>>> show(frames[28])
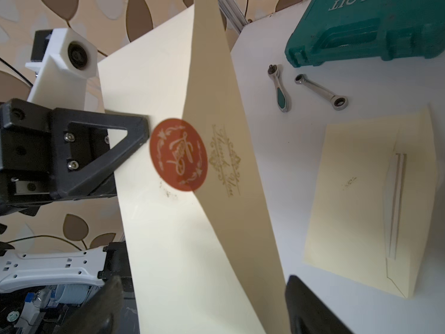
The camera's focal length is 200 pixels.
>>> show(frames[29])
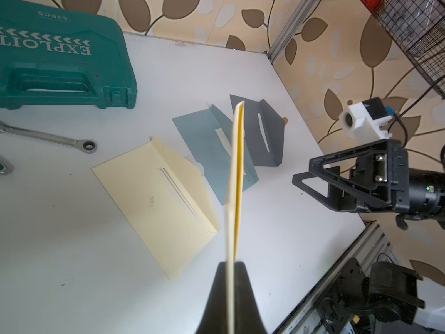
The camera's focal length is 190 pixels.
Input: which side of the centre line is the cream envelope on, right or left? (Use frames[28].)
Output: right
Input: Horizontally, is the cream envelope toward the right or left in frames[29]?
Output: left
